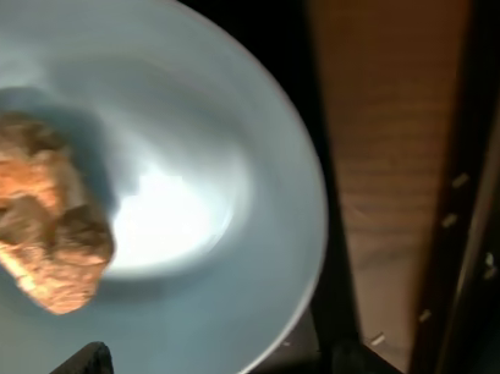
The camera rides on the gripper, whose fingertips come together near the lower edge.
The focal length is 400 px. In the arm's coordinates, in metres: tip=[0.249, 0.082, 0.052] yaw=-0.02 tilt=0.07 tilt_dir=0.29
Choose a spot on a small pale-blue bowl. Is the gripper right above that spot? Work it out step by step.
Small pale-blue bowl: pixel (197, 183)
Where the gripper would land: (212, 255)
Gap right in the image ~ -0.005 m
Gap up in the image ~ 0.026 m
Image right, in the arm's axes = (cos(yaw), sin(yaw)) = (cos(-0.02), sin(-0.02)) = (1.000, -0.020)
Image up, in the arm's axes = (-sin(yaw), cos(yaw)) = (0.020, 1.000)
Move = gap right * image right + gap up * image up = -0.005 * (1.000, -0.020) + 0.026 * (0.020, 1.000) = (-0.004, 0.026) m
Goal = tip + move = (0.249, 0.082) + (-0.004, 0.026) = (0.245, 0.108) m
Length of the move = sqrt((-0.004)**2 + 0.026**2) = 0.026 m
Lined up (within 0.02 m)? 0.026 >= 0.02, so no
